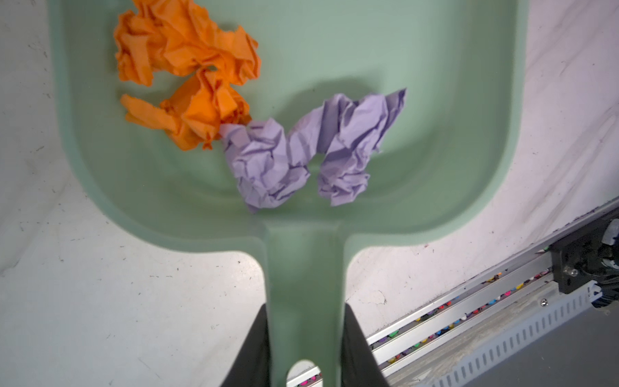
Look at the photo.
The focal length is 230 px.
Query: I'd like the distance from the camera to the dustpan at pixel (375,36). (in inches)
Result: About 3.5 inches.
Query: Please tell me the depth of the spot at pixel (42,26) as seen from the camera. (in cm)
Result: About 14.7 centimetres.
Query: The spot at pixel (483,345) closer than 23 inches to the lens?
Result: Yes.
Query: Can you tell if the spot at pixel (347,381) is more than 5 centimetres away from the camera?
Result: Yes.
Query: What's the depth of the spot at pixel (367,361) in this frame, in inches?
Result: About 2.7 inches.
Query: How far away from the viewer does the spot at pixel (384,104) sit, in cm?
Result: About 8.4 centimetres.
